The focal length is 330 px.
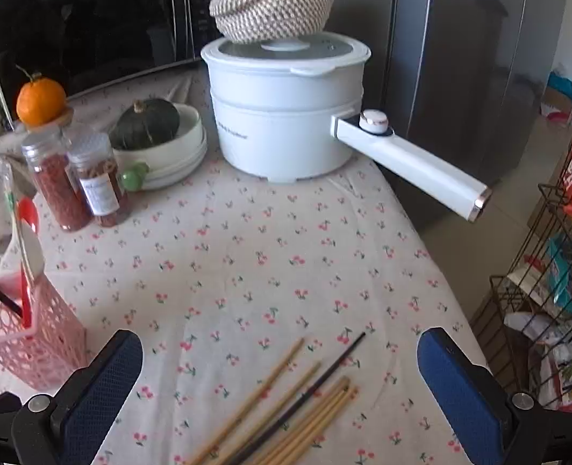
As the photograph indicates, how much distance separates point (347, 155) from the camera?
480mm

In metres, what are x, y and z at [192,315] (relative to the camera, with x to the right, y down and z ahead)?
(-0.095, 0.085, 0.322)

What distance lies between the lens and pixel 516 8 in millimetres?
482

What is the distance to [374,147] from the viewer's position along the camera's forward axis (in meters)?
0.37

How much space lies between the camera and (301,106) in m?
0.38

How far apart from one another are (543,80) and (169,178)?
116.4 centimetres

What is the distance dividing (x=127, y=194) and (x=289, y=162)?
0.748ft

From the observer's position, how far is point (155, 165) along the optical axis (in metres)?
0.42

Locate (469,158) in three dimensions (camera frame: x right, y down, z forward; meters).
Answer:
(0.468, -0.189, 0.739)

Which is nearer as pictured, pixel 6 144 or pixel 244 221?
pixel 244 221

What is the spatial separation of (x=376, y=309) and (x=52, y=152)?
0.42 metres

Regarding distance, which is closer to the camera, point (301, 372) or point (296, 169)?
point (301, 372)

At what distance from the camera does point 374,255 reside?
0.38 metres

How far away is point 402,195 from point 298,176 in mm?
312

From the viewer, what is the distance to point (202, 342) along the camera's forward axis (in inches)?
11.83

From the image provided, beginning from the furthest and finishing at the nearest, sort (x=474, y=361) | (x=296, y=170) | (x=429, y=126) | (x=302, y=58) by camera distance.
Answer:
(x=429, y=126) → (x=296, y=170) → (x=302, y=58) → (x=474, y=361)

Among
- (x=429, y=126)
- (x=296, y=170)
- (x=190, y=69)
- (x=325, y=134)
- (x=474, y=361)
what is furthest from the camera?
(x=190, y=69)

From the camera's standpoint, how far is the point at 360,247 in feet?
1.27

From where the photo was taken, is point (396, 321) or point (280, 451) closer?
point (280, 451)

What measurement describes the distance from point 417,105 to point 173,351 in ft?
1.67

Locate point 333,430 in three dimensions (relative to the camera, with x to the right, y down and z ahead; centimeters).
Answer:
(4.0, 16.4, 23.8)

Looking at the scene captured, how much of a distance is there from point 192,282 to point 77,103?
17.63 inches

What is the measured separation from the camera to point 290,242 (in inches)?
15.56
